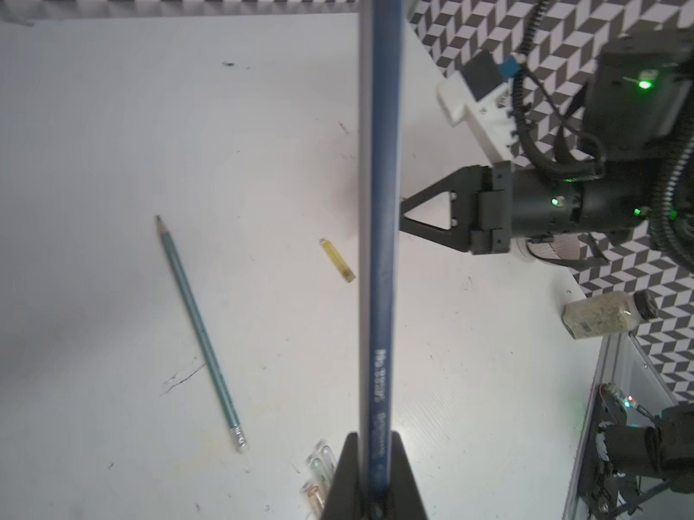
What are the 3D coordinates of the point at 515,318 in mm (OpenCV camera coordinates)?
(255, 83, 426)

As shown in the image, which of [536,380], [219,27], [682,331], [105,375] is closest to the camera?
[105,375]

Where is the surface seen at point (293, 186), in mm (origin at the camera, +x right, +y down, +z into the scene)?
(-56, -73, 325)

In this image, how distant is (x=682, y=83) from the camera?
0.169 m

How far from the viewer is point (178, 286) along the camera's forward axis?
0.238 meters

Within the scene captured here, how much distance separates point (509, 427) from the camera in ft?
1.126

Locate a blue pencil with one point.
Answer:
(378, 225)

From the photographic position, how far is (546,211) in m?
0.224

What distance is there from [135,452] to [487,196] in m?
0.296

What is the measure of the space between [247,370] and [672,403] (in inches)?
34.53

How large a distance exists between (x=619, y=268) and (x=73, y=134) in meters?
0.833

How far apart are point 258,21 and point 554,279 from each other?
0.596 meters

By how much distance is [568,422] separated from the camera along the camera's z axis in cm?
40.0

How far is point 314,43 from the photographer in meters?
0.429

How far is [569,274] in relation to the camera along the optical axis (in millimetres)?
552

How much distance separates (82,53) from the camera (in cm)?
27.4

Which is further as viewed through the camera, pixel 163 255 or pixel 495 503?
pixel 495 503

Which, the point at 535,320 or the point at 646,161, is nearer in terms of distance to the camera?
the point at 646,161
